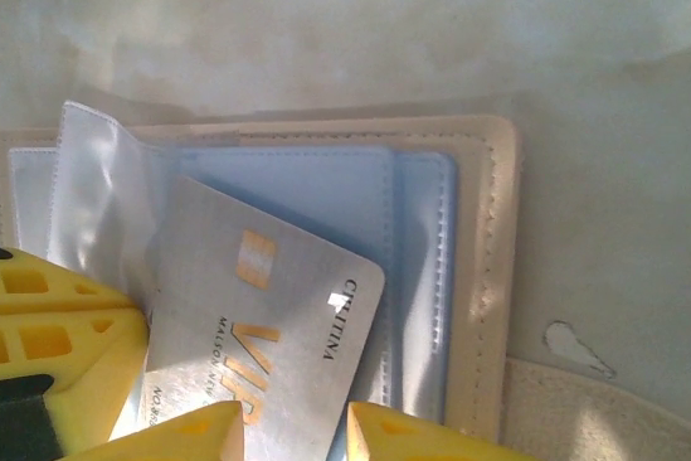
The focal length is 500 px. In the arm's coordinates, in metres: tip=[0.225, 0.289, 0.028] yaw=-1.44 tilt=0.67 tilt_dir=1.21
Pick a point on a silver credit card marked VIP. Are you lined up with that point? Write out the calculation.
Silver credit card marked VIP: pixel (257, 311)
Spot straight below the gripper: (322, 407)
Error right in the picture ≈ -0.016 m
Error up in the picture ≈ 0.017 m
Picture right, in the arm's axes = (cos(yaw), sin(yaw)) = (cos(-1.44), sin(-1.44)) = (0.130, -0.991)
Picture up, in the arm's axes = (-sin(yaw), cos(yaw)) = (0.991, 0.130)
Move = error right · picture right + error up · picture up = -0.016 · (0.130, -0.991) + 0.017 · (0.991, 0.130) = (0.015, 0.018) m
Goal = tip + move = (0.225, 0.289) + (0.015, 0.018) = (0.240, 0.307) m
Length of the move = √(0.015² + 0.018²) = 0.023 m
Lined up (within 0.02 m)? 0.023 ≥ 0.02, so no
